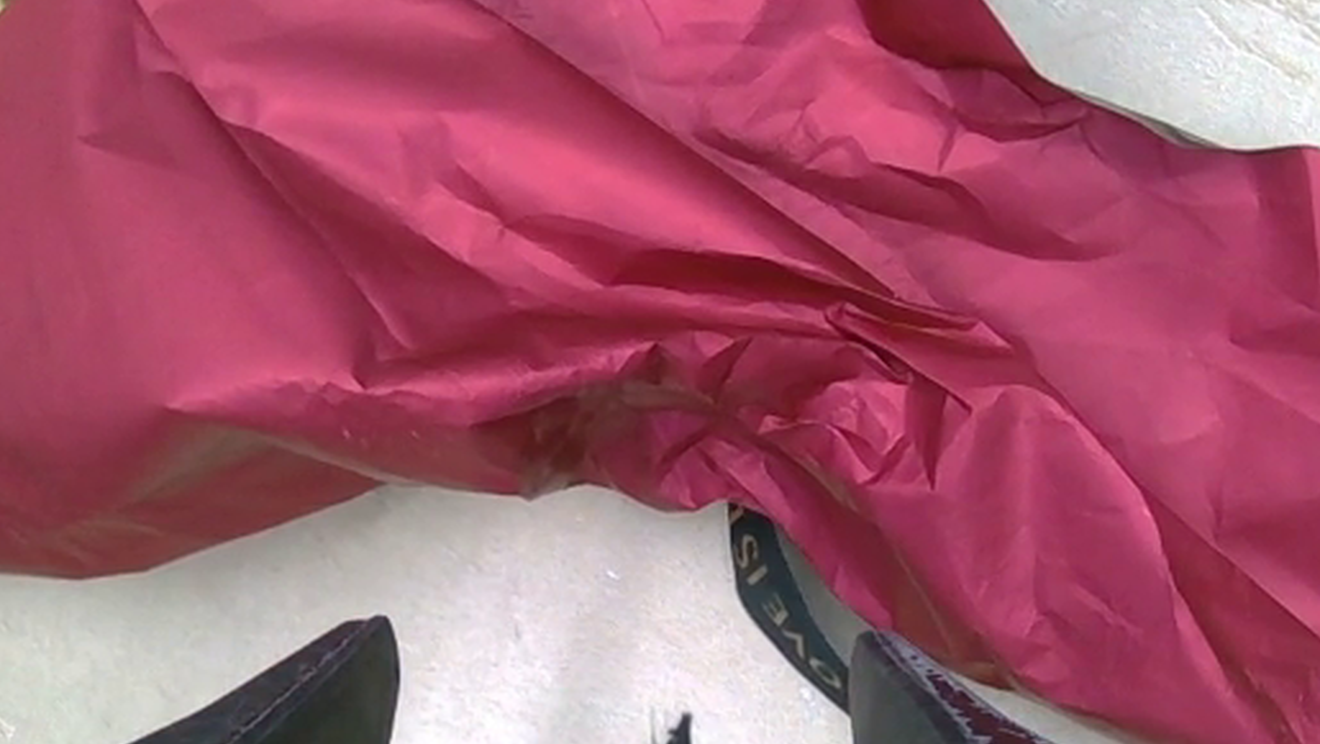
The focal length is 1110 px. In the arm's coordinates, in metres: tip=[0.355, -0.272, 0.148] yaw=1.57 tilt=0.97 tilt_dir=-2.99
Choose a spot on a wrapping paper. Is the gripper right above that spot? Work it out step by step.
Wrapping paper: at (490, 168)
Going straight down, the gripper lands at: (759, 623)
Error right in the image ≈ -0.038 m
Error up in the image ≈ 0.087 m
Image right, in the arm's axes = (cos(yaw), sin(yaw)) = (cos(1.57), sin(1.57)) = (0.001, 1.000)
Image up, in the arm's axes = (-sin(yaw), cos(yaw)) = (-1.000, 0.001)
Move = error right × image right + error up × image up = -0.038 × (0.001, 1.000) + 0.087 × (-1.000, 0.001) = (-0.087, -0.038) m
Goal = tip + move = (0.355, -0.272) + (-0.087, -0.038) = (0.268, -0.310) m
Distance to move = √((-0.087)² + (-0.038)²) = 0.095 m
Lined up (within 0.02 m)? 0.095 ≥ 0.02, so no
